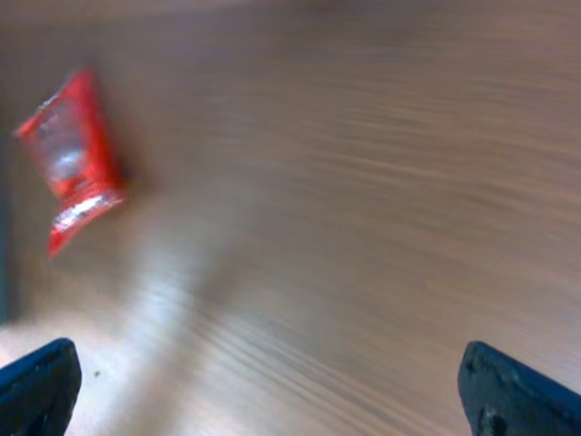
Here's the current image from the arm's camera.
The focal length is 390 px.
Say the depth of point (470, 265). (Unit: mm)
220 mm

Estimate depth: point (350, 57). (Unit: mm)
236 mm

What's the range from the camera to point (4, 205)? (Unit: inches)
20.7 in

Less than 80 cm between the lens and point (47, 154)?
Yes

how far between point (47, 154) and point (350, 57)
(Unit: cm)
31.4 cm

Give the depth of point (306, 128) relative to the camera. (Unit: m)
0.259 m

